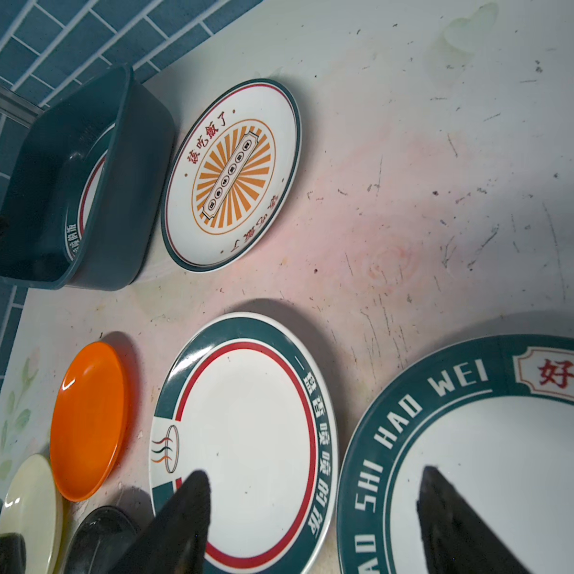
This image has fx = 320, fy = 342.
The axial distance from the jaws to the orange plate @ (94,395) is 0.224 meters.
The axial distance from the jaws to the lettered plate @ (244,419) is 0.124 meters.
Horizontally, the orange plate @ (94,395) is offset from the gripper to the left.
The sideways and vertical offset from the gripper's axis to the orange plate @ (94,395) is 0.240 meters left and 0.170 meters down.
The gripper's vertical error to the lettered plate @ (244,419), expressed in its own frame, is 0.103 meters down.
